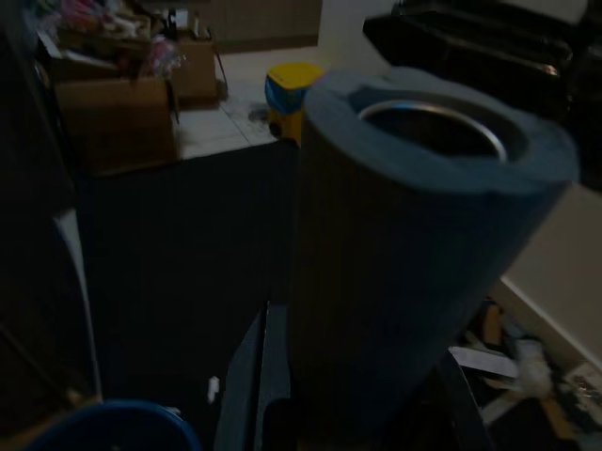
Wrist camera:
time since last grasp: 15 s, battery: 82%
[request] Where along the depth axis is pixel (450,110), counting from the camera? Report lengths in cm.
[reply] 6 cm
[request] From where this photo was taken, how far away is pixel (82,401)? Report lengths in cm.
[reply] 79 cm
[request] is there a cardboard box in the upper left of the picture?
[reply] yes, there is
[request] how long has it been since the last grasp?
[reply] 15 s
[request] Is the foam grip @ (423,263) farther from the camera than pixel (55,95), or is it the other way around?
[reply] pixel (55,95)
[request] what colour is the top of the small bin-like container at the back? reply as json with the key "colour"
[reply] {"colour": "yellow"}
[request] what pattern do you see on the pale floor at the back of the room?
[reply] square tiles with thin lines
